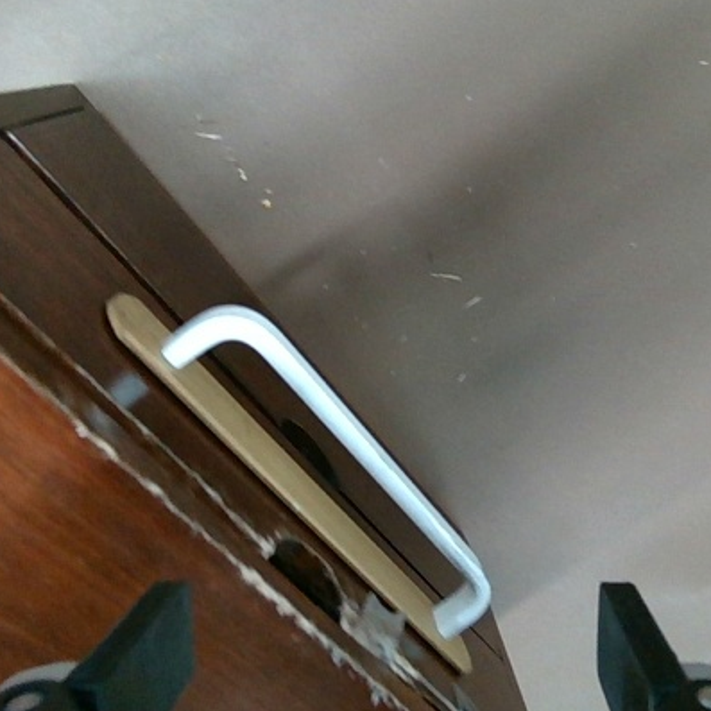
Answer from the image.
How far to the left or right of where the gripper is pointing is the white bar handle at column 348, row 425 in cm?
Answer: Left by 2.1 cm.
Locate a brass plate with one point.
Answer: column 246, row 430
